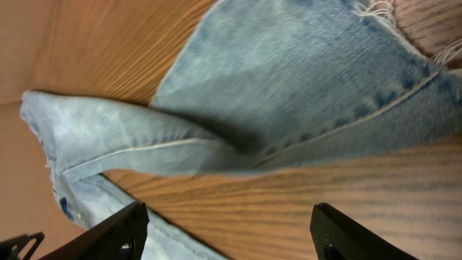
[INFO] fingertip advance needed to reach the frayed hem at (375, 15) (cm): 3.7
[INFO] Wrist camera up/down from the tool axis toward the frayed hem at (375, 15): up
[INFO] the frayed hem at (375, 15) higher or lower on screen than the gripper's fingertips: higher
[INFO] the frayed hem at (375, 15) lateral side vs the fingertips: right
